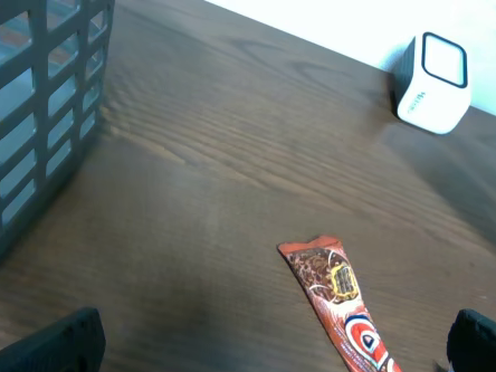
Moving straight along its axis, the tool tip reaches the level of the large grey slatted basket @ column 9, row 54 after 7.1 cm.
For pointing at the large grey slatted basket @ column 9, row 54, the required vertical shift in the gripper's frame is up.
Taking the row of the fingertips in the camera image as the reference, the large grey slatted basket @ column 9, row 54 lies above it.
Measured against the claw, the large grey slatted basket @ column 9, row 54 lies left.
